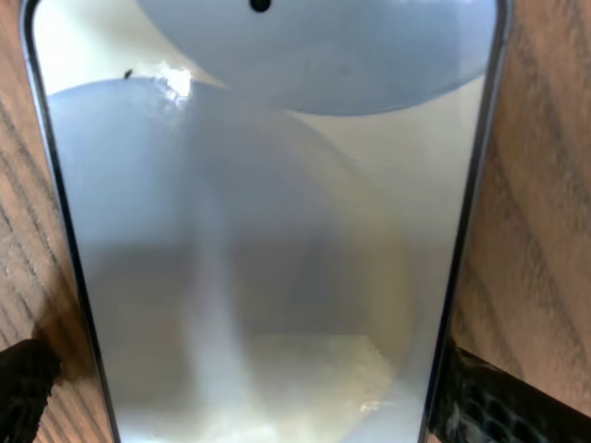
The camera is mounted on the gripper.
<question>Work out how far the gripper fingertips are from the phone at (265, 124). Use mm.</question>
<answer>The gap is 56 millimeters.</answer>
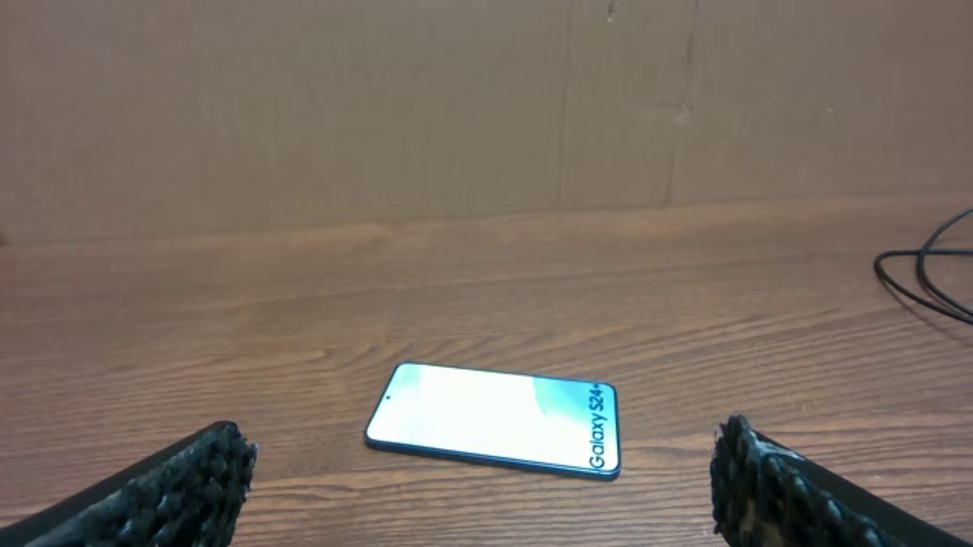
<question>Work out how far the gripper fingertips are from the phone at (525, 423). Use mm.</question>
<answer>The gap is 223 millimeters.</answer>
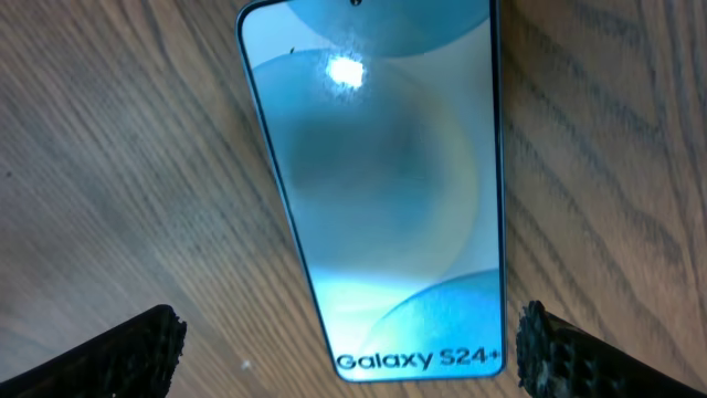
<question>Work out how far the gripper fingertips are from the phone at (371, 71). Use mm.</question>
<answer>The gap is 72 millimeters.</answer>
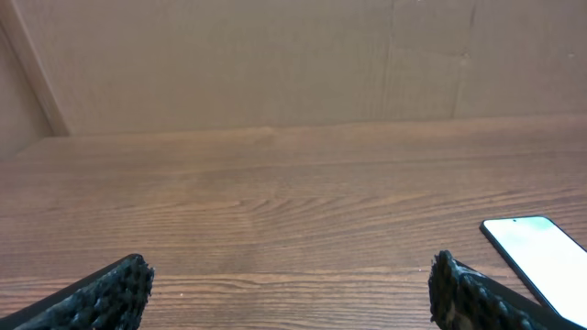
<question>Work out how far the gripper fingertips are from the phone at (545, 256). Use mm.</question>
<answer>The gap is 315 millimeters.</answer>
